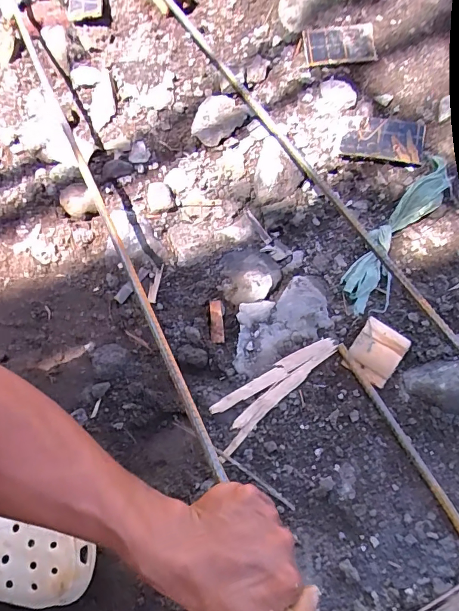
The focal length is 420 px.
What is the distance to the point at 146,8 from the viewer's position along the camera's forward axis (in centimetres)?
71.1

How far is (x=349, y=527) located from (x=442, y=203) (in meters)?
0.425

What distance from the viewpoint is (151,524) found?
30.0 centimetres

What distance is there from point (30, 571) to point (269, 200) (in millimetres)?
502

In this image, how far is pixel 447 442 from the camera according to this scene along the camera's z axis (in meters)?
0.470

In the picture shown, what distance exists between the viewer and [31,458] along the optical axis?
0.268 m

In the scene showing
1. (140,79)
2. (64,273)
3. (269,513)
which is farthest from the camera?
(140,79)

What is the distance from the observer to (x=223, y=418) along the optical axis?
0.486m

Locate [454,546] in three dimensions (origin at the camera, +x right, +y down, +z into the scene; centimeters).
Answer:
(22.6, 24.2, 42.4)

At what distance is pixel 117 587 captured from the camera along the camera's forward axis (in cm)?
42.8

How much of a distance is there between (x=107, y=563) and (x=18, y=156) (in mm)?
590

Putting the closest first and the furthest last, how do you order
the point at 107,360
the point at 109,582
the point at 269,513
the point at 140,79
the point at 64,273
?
1. the point at 269,513
2. the point at 109,582
3. the point at 107,360
4. the point at 64,273
5. the point at 140,79

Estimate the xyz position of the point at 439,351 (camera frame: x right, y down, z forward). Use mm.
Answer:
(254, 56, 510)

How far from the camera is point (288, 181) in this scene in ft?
1.925

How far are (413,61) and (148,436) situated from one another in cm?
66.5

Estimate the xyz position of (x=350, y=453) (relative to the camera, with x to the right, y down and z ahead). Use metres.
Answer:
(0.135, 0.165, 0.471)

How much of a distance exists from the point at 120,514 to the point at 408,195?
51.1 centimetres

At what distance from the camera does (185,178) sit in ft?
2.001

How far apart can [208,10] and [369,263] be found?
507mm

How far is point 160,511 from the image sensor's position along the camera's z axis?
0.313 meters

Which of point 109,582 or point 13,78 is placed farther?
point 13,78

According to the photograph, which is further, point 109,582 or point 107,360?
point 107,360
